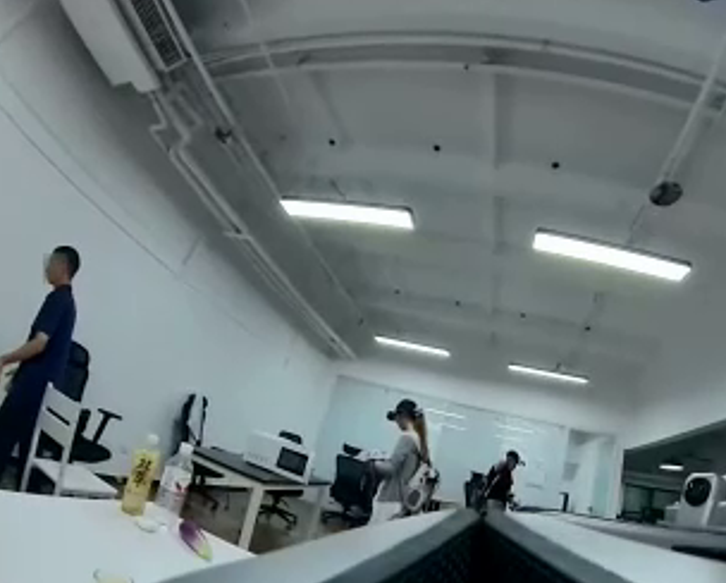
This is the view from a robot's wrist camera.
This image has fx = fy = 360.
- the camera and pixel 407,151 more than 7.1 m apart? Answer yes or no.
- no
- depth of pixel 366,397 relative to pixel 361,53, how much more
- approx. 3.23 m
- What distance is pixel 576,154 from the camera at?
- approx. 2.45 m
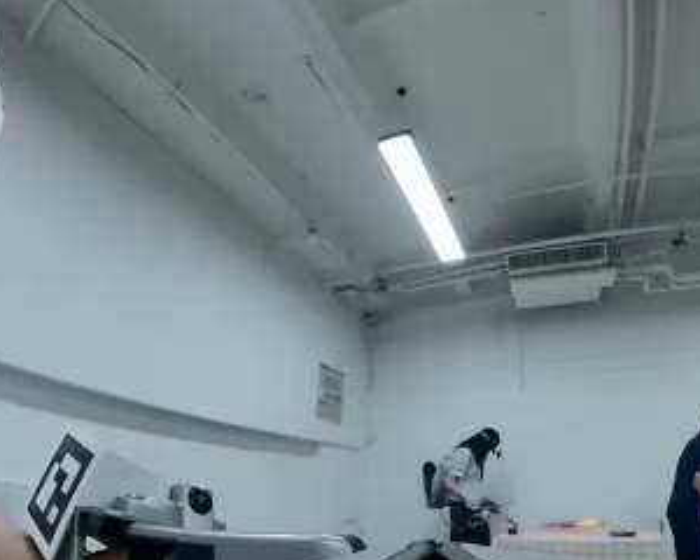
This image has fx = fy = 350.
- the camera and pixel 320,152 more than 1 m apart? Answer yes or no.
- yes
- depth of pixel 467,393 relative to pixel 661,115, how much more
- approx. 1.25 m
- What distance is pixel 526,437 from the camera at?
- approx. 2.70 m
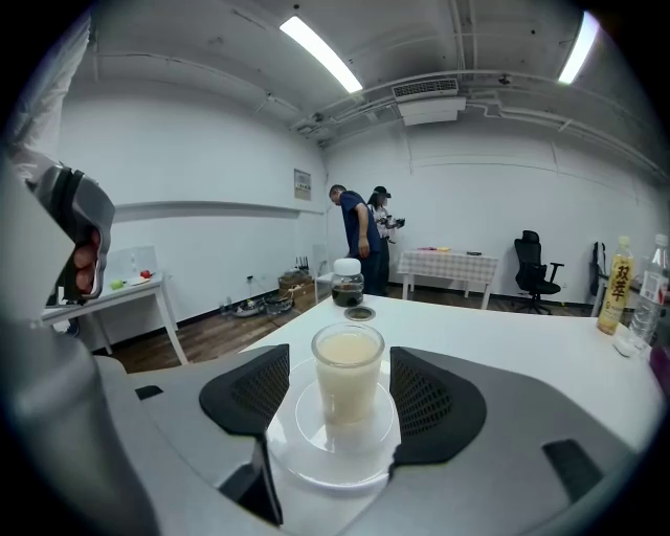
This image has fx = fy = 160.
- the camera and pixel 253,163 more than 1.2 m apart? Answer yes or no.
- yes
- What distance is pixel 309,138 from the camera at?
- approx. 2.50 m
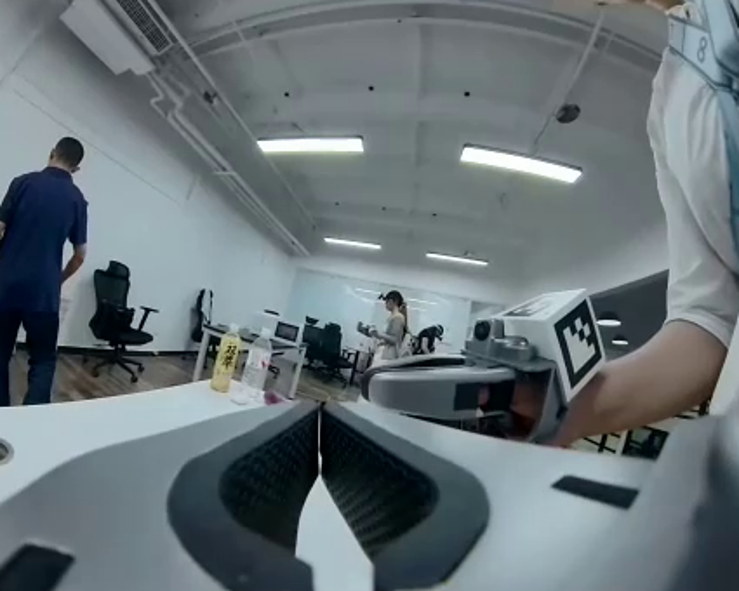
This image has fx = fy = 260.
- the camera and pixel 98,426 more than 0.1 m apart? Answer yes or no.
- yes
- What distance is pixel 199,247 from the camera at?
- approx. 3.28 m
